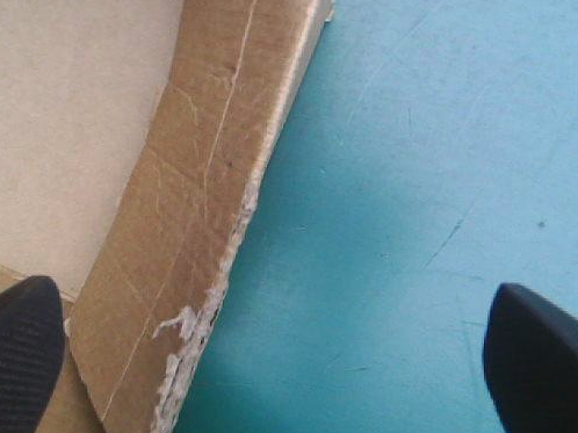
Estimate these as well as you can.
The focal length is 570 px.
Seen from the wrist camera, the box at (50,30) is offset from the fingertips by 10.7 cm to the left.
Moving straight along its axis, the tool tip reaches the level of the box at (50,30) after 18.0 cm.
